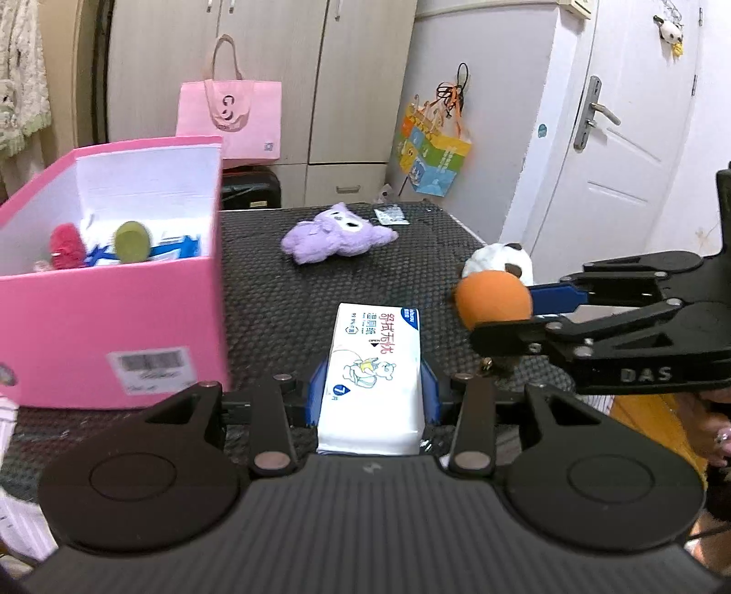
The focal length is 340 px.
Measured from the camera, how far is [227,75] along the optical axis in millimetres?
848

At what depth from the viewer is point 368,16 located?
0.924m

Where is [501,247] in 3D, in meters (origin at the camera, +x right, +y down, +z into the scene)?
(0.129, -0.033, 0.315)

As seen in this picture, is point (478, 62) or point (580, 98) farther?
point (478, 62)

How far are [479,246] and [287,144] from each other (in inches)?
34.49

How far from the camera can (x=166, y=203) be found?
362 mm

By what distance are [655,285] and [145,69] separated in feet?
3.904

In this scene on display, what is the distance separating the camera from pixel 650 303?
0.145 metres

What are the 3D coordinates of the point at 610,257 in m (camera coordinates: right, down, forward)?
(0.949, -0.097, 1.104)

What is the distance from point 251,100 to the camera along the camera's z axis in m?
0.861

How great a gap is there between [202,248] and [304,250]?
4.55 inches

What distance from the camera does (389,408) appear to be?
0.126m

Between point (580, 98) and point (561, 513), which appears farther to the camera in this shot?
point (580, 98)

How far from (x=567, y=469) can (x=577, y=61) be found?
3.118ft

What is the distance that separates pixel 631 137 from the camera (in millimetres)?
798

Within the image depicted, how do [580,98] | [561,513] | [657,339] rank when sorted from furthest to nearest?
[580,98], [657,339], [561,513]

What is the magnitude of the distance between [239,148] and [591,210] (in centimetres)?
110.2

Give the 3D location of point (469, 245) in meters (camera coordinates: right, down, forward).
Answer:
(0.136, -0.050, 0.453)

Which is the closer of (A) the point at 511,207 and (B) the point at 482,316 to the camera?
(B) the point at 482,316

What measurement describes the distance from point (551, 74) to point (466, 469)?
0.882 m

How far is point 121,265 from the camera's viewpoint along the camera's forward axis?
12.4 cm

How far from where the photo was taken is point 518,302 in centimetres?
17.4

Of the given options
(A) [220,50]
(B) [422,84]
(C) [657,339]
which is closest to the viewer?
(C) [657,339]
